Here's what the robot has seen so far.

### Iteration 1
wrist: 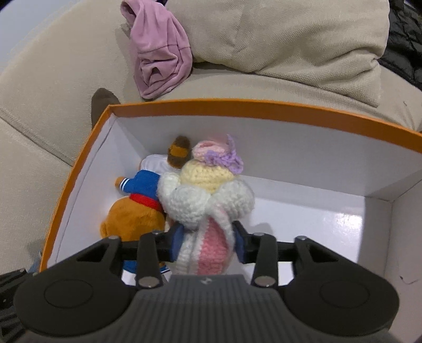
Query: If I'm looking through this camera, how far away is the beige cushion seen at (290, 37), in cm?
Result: Roughly 20.5 cm.

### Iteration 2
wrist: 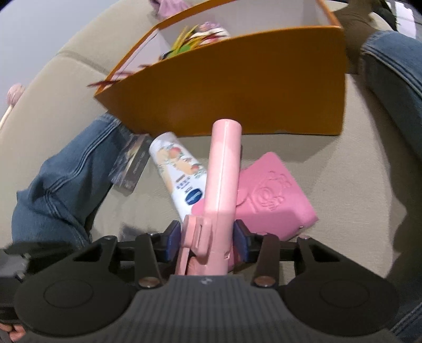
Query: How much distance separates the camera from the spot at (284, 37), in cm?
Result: Roughly 10.1 cm.

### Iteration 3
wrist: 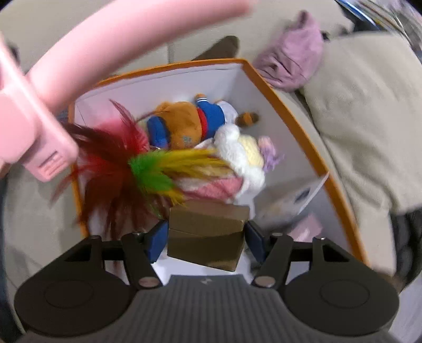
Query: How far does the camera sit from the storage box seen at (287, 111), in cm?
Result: Roughly 19.1 cm.
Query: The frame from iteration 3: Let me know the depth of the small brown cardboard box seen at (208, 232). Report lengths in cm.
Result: Roughly 12.9 cm.
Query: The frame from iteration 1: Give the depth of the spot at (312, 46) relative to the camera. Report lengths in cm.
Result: Roughly 20.1 cm.

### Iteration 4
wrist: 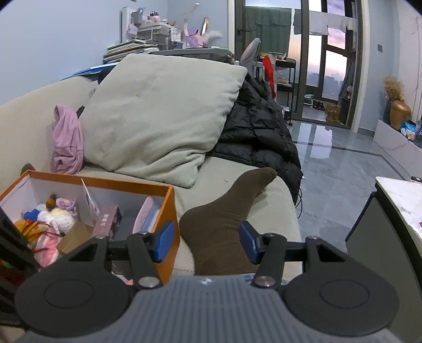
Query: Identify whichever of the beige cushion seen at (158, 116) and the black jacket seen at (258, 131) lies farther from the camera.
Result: The black jacket.
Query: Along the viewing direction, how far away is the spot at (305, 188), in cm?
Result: Roughly 109.7 cm.
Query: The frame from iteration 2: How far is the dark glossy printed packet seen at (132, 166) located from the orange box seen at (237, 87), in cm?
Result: Roughly 18.8 cm.
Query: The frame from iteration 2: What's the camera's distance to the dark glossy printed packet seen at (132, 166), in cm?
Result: Roughly 27.2 cm.
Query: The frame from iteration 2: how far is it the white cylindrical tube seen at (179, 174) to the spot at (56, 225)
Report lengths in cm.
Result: Roughly 20.8 cm.
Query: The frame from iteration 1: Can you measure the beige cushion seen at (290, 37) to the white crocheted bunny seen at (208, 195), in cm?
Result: Roughly 24.7 cm.
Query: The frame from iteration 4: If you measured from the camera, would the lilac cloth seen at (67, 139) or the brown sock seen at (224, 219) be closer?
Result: The brown sock.
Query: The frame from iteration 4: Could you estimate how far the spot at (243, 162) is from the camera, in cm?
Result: Roughly 49.4 cm.
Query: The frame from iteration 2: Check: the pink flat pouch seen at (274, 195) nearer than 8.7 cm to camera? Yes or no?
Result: No.
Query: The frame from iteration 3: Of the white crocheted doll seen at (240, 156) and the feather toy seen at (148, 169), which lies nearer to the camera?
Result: The feather toy.
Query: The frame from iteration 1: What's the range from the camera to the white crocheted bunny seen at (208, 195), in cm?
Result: Roughly 12.8 cm.
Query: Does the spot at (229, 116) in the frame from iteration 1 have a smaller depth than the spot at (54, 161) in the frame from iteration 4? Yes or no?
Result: Yes.
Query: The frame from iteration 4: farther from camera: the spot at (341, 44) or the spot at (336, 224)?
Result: The spot at (341, 44).
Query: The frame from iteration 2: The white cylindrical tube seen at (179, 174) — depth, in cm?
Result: Roughly 22.4 cm.
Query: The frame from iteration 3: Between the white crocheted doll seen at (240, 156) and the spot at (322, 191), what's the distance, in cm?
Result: Roughly 9.2 cm.
